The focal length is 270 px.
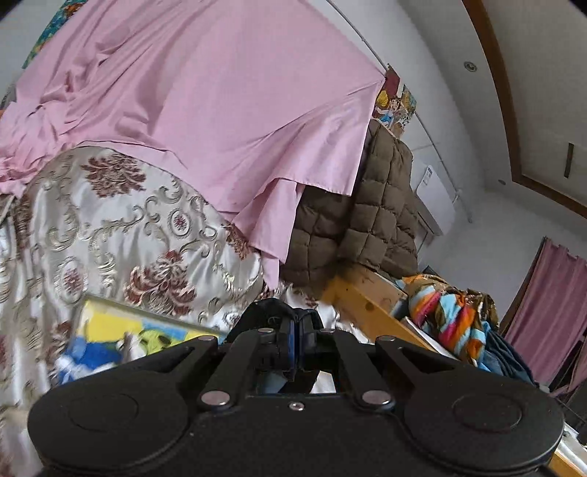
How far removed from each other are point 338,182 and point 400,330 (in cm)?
47.8

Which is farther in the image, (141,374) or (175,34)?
(175,34)

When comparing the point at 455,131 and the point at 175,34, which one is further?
the point at 455,131

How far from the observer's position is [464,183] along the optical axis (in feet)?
7.372

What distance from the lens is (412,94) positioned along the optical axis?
4.581ft

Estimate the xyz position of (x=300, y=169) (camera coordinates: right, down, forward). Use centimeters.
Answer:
(1.1, -25.8, 81.9)

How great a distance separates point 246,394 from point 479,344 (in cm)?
69.5

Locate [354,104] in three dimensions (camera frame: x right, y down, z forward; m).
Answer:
(0.235, -0.608, 0.983)

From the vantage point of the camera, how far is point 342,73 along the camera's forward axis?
3.404 feet

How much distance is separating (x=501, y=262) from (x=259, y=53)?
9.185 feet

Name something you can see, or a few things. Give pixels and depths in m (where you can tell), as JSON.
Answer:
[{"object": "black cloth", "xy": [273, 310]}, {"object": "pink curtain", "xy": [550, 290]}, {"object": "tray", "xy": [106, 303], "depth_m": 0.359}]

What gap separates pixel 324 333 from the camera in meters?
0.108

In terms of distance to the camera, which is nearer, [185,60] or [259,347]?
[259,347]

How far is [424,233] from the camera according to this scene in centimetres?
212.6

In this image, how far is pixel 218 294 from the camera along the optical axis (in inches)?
23.15

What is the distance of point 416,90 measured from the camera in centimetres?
139.4

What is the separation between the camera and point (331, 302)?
0.845m

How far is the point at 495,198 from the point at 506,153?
0.819 metres
